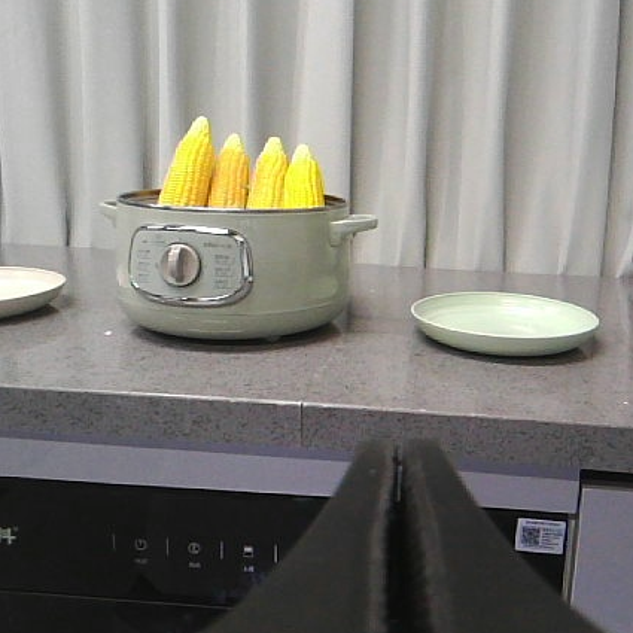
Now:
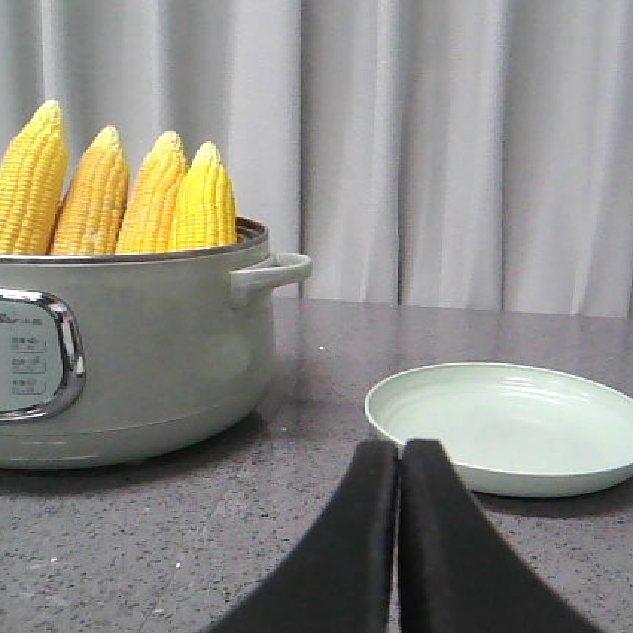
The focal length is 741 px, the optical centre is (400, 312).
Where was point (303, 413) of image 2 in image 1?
[368, 321]
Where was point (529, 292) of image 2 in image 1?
[525, 258]
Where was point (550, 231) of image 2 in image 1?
[540, 210]
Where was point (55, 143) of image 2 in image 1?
[207, 144]
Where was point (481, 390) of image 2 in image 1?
[486, 309]
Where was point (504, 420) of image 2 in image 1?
[501, 324]
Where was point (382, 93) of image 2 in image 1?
[412, 106]
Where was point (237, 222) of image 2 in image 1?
[324, 197]
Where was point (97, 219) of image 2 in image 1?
[233, 195]
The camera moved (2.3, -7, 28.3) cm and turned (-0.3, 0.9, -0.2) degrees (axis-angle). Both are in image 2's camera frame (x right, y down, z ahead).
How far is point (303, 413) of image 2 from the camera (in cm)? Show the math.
Same point in image 1: (368, 321)
Lens distortion: small
With the camera's turn undone = (368, 321) rotated by (0.3, -0.9, 0.2) degrees = (356, 317)
Parallax in y = 317 - 413 = -96 px
Pixels from centre = 317 - 312 = 5 px
Depth = (focal length * move down - pixels from centre * move ahead) / parallax = (741 * (-7) - 5 * 28.3) / (-96) = (-5187 - 141.5) / (-96) = -5328.5 / (-96) = 55.5 cm
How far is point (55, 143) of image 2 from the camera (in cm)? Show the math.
Same point in image 1: (207, 144)
Lens distortion: small
With the camera's turn undone = (207, 144) rotated by (0.3, -0.9, 0.2) degrees = (195, 138)
Parallax in x = 195 - 55 = 140 px
Pixels from centre = 195 - 400 = -205 px
Depth = (focal length * move right - pixels from centre * move ahead) / parallax = (741 * 2.3 - (-205) * 28.3) / 140 = (1704.3 - (-5801.5)) / 140 = 7505.8 / 140 = 53.6 cm
